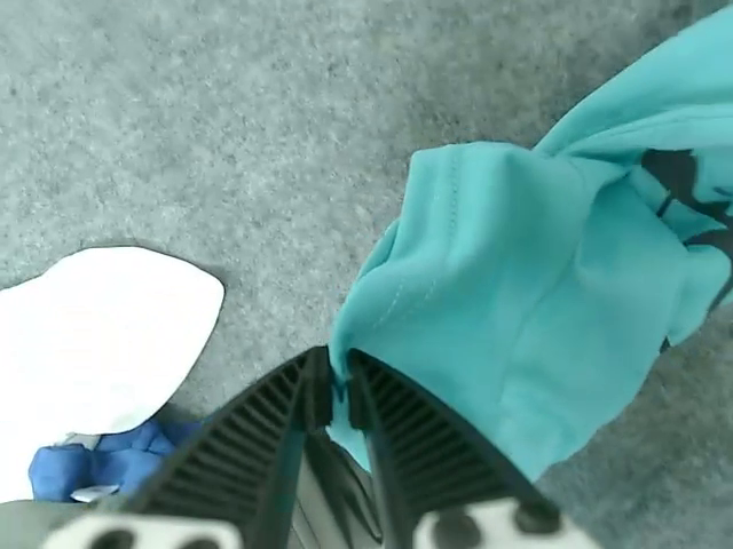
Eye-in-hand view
Q: If you stretched a string from pixel (201,88) straight to pixel (686,138), how long would it be?
A: 23.1 centimetres
Q: If you stretched a string from pixel (179,492) straight to pixel (29,268), how long would it be?
A: 28.4 centimetres
Q: If you stretched a string from pixel (518,108) straight to pixel (533,516), how long would it be?
A: 21.3 centimetres
